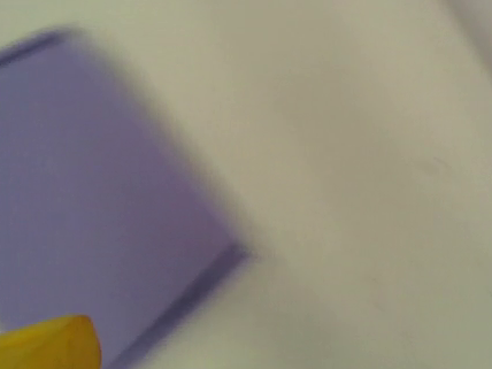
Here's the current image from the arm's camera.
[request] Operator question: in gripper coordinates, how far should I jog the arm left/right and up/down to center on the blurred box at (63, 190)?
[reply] 5.2 inches to the left / 1.9 inches down
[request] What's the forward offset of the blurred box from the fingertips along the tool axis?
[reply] About 5.5 inches
